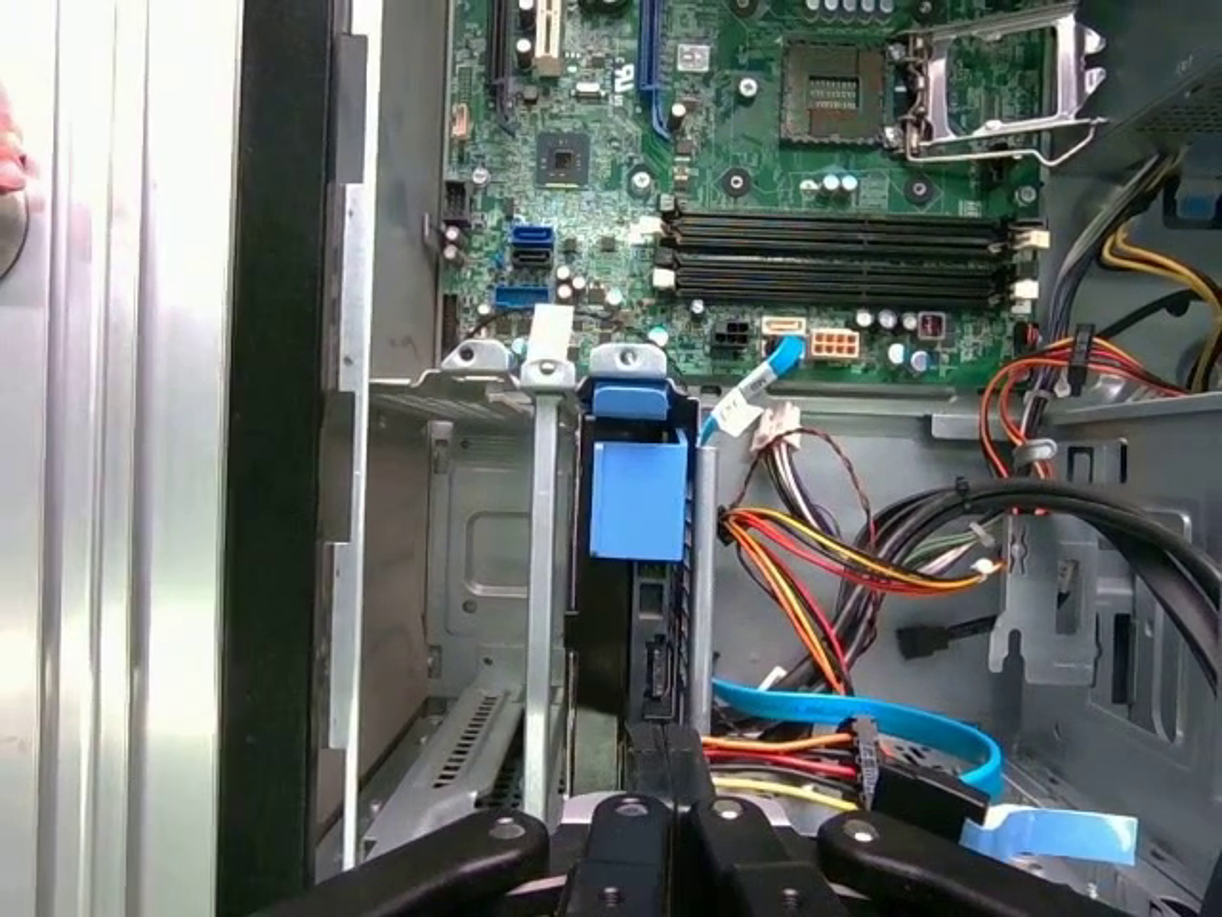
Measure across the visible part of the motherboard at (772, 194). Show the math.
Physical size ~ 24.1 cm
Edges: (445, 194), (1039, 194)
Apparent size = 1039 - 445 = 594 px
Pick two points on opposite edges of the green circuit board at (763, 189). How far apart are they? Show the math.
Physical size ~ 23.9 cm
Edges: (449, 184), (1037, 195)
Apparent size = sqrt((1037 - 449)**2 + (195 - 184)**2) = 588 px
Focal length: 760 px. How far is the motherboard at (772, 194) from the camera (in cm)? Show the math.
Depth = focal length * physical size / apparent size = 760 * 24.1 / 594 = 30.8 cm
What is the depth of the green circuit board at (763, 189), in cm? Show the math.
Depth = focal length * physical size / apparent size = 760 * 23.9 / 588 = 30.9 cm
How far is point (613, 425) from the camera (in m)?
0.17
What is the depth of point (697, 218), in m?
0.30
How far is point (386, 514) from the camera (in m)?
0.26
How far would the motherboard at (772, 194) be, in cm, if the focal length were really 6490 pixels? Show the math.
Depth = focal length * physical size / apparent size = 6490 * 24.1 / 594 = 263.3 cm
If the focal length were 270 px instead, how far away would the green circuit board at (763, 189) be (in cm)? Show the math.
Depth = focal length * physical size / apparent size = 270 * 23.9 / 588 = 11.0 cm
